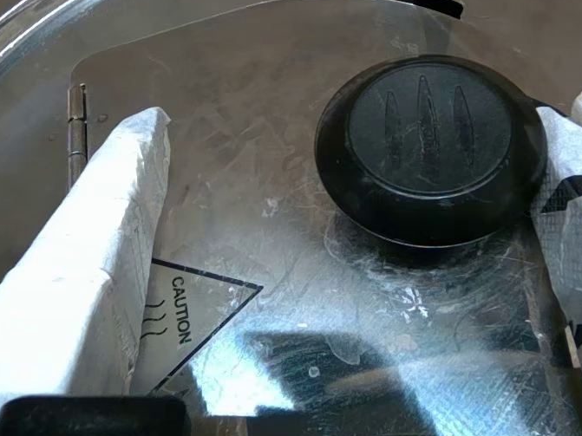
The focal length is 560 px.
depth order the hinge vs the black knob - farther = The hinge.
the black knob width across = 43 millimetres.
